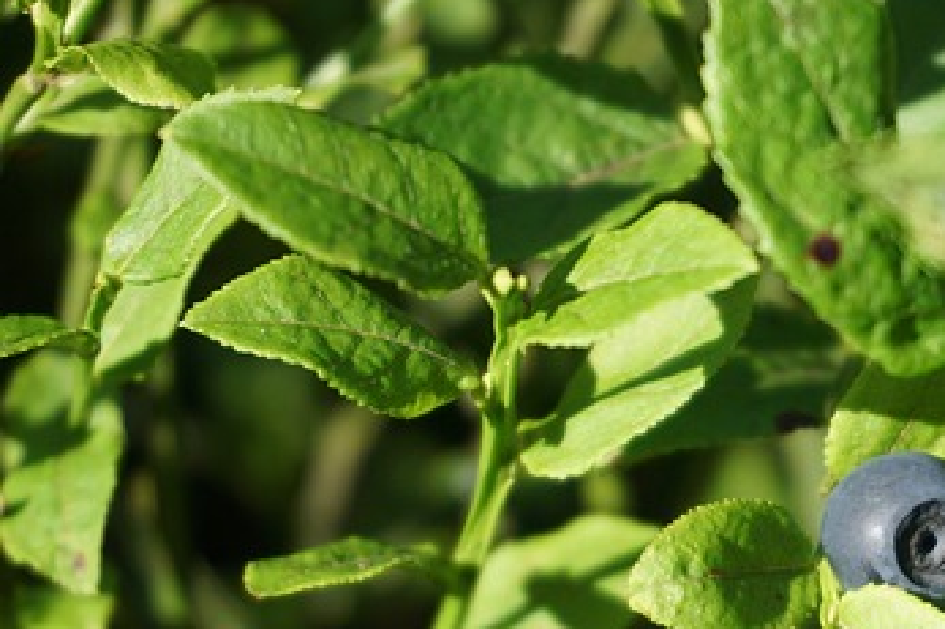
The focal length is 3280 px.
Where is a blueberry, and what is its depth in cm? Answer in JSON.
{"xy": [905, 526], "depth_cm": 16.3}
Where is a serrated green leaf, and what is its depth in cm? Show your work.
Pixel: (551, 145)
Edge pixels: (382, 118), (701, 170)
Apparent size = √((701 − 382)² + (170 − 118)²) = 323 px
Physical size ≈ 1.8 cm
Distance = focal length × physical size ÷ apparent size = 3280 × 1.8 ÷ 323 = 18.3 cm
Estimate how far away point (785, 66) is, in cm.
15.1
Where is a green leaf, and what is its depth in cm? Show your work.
Pixel: (339, 189)
Edge pixels: (175, 118), (486, 257)
Apparent size = √((486 − 175)² + (257 − 118)²) = 341 px
Physical size ≈ 1.6 cm
Distance = focal length × physical size ÷ apparent size = 3280 × 1.6 ÷ 341 = 15.4 cm
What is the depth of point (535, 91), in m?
0.19
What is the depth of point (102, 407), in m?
0.19
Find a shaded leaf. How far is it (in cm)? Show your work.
Pixel: (336, 336)
Edge pixels: (216, 292), (469, 388)
Apparent size = √((469 − 216)² + (388 − 292)²) = 271 px
Physical size ≈ 1.3 cm
Distance = focal length × physical size ÷ apparent size = 3280 × 1.3 ÷ 271 = 15.7 cm
